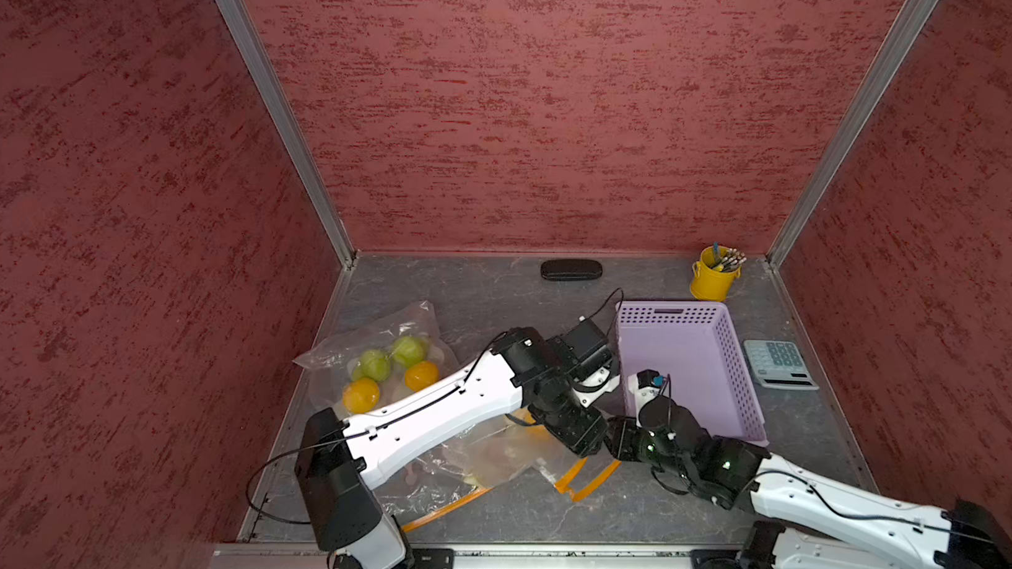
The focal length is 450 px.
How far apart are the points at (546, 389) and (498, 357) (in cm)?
6.7
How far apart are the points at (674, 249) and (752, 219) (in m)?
0.211
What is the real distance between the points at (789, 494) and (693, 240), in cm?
80.5
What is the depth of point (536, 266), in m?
1.211
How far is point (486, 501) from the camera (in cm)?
83.0
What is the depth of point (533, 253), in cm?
126.5
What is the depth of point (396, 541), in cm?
61.3
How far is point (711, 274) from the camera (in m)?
1.075
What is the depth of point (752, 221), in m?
1.175
